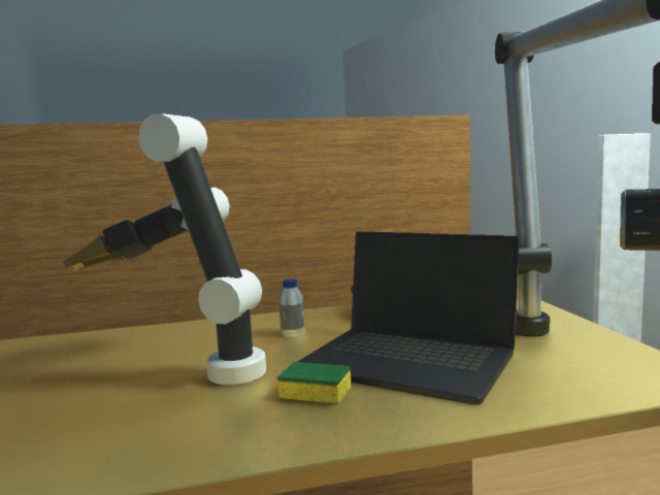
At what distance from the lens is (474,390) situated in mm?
757

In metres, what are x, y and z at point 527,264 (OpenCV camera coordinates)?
(0.374, 0.032, 0.986)

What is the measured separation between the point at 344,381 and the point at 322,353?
0.521 ft

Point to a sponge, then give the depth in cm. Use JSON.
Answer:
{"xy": [315, 383], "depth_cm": 77.2}

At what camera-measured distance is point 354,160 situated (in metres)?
1.532

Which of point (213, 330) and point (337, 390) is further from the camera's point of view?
point (213, 330)

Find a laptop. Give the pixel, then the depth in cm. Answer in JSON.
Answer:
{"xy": [429, 314], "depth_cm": 99.2}

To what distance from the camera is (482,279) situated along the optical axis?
0.943m

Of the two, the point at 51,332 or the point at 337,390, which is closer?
the point at 337,390

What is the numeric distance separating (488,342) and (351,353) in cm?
24.6

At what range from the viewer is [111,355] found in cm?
103.5

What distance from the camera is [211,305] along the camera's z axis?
84.8 cm

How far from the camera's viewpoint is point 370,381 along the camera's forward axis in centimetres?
82.0

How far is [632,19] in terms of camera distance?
593 mm

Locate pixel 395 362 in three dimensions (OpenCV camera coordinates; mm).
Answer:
(110, 192, 882)

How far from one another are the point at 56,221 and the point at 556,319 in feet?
4.093

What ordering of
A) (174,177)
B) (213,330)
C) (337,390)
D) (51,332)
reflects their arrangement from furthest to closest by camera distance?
(51,332) > (213,330) > (174,177) > (337,390)

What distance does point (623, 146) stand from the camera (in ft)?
7.938

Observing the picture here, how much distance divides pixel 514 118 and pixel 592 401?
1.823 ft

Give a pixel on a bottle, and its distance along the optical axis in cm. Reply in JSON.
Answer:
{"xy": [291, 309], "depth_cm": 107.3}
